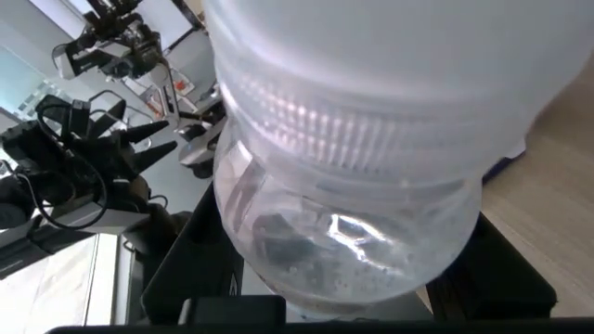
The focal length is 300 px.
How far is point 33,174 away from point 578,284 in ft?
2.370

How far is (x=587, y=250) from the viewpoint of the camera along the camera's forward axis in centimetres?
30.8

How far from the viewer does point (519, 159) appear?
1.319ft

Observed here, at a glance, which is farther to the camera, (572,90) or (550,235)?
(572,90)

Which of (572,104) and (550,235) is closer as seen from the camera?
(550,235)

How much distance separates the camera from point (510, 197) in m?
0.376

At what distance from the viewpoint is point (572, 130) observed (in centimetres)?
39.3

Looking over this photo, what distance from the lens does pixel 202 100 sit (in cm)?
267.6

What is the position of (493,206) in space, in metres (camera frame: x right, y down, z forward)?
(0.252, 0.052, 0.379)

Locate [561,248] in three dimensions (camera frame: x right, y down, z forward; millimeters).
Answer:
(286, 89, 320)

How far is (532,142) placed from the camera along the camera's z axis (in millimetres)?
407

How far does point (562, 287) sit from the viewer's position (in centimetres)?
29.9

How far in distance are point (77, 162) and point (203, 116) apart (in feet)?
5.392

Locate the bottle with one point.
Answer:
(371, 158)

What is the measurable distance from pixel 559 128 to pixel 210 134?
183.9 centimetres

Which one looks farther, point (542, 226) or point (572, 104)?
point (572, 104)

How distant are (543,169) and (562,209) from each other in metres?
0.060

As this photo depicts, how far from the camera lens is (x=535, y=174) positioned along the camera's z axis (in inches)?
14.93
